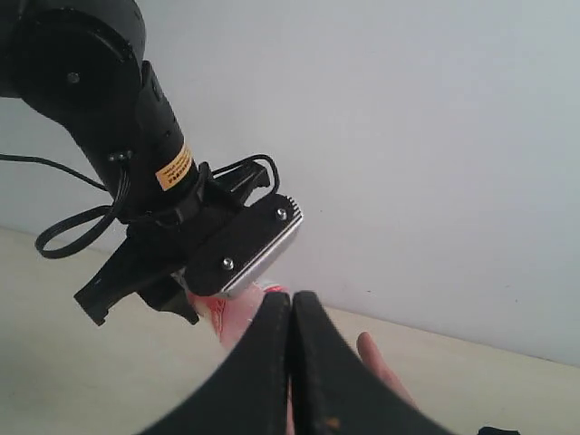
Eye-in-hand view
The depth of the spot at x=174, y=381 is 54.8 centimetres.
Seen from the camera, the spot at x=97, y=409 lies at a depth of 49.7 centimetres.
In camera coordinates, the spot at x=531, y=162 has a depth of 60.2 centimetres.
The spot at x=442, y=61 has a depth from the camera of 61.2 centimetres.
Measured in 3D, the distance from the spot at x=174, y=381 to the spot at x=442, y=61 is 54.2 centimetres.
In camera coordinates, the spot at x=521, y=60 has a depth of 57.8 centimetres.
